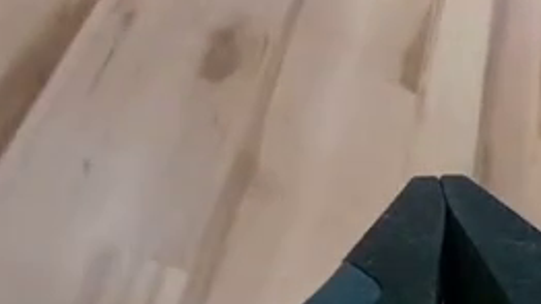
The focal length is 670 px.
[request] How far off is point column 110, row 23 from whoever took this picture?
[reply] Looks like 0.335 m.
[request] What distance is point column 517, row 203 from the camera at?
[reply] 0.380 m or so.
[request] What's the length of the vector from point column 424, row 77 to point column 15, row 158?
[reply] Just about 0.224 m.
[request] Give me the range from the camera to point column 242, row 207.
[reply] That's 0.320 m.
